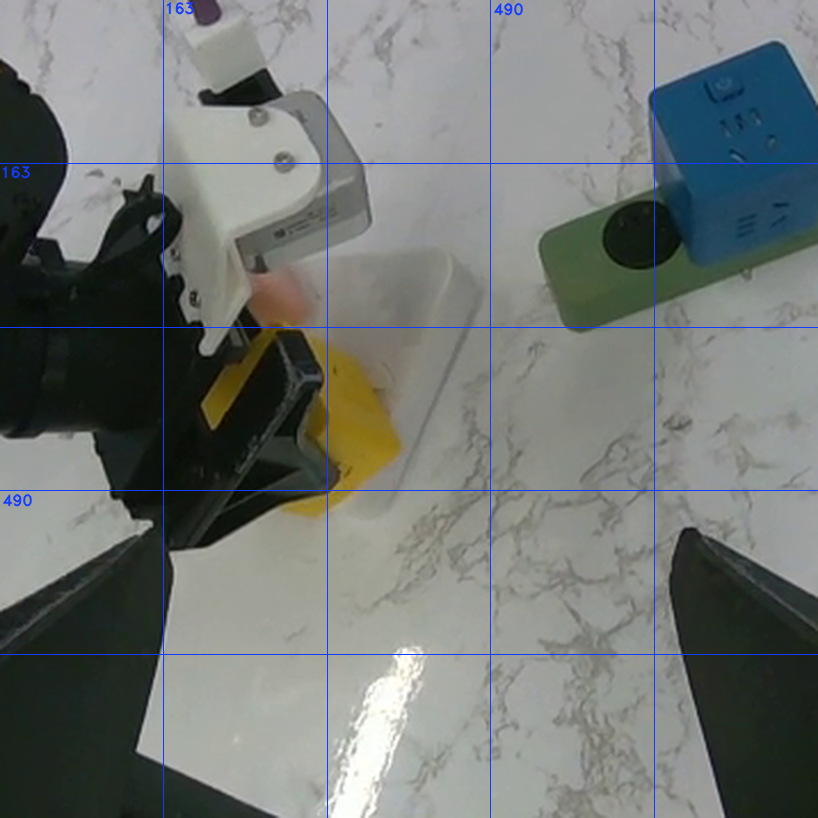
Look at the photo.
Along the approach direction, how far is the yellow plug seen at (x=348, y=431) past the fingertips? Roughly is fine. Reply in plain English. Ignoring sideways offset, the yellow plug seen at (x=348, y=431) is ahead of the fingertips along the tool axis by 6 inches.
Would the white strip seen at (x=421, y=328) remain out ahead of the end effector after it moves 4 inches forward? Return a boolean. True
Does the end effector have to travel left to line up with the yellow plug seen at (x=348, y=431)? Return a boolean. True
